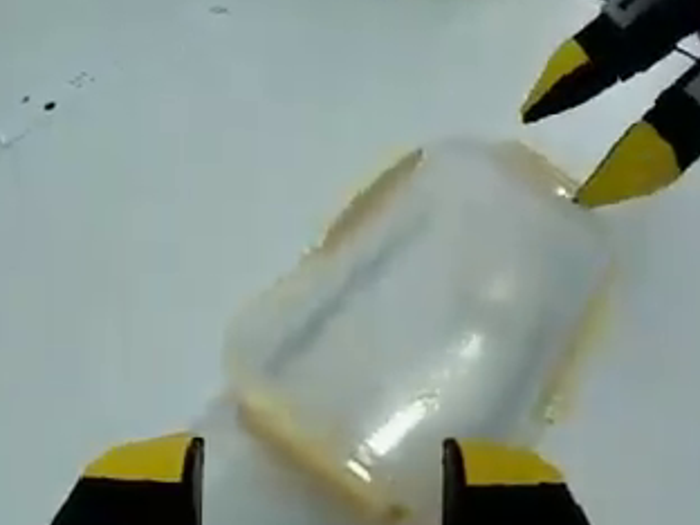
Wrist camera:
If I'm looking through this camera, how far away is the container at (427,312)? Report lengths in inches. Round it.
10 in.

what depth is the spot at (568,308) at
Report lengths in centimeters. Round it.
26 cm.

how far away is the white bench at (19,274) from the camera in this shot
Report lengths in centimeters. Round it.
23 cm.

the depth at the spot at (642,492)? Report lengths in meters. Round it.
0.20 m.

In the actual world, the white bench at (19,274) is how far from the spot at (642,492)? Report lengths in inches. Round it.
15 in.

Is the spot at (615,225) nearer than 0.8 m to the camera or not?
Yep.

